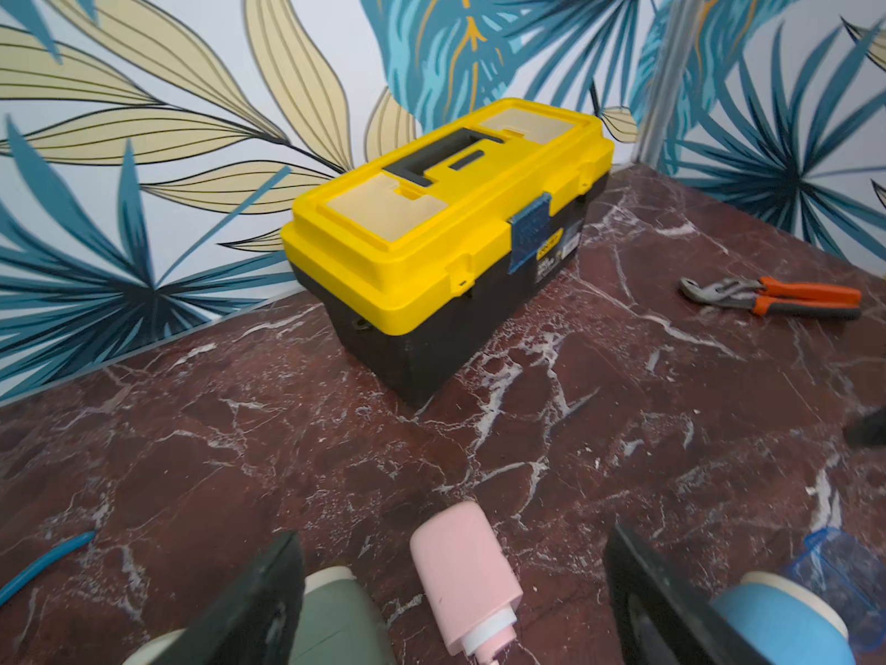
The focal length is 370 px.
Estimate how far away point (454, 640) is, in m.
0.212
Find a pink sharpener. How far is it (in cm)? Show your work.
Pixel: (465, 580)
Edge pixels: (430, 603), (511, 568)
Apparent size = sqrt((511 - 430)**2 + (603 - 568)**2) = 88 px
Physical size ~ 5.3 cm
Depth = focal length * physical size / apparent size = 370 * 5.3 / 88 = 22.3 cm
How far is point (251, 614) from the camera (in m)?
0.071
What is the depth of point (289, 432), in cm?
38.8
